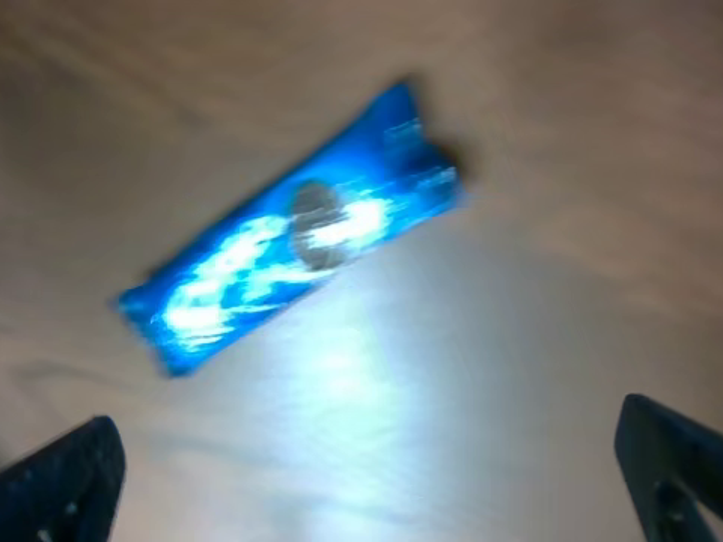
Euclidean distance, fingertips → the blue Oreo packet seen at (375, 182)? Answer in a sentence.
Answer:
Measured at the fingertips, my distance to the blue Oreo packet seen at (375, 182) is 151 mm.
